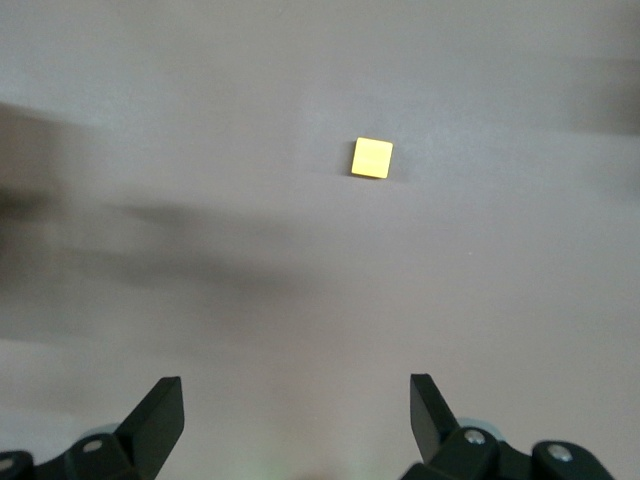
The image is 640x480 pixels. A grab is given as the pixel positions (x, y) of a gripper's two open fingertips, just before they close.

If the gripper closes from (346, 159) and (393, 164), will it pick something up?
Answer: Yes

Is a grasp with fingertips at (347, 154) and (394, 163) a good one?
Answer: Yes

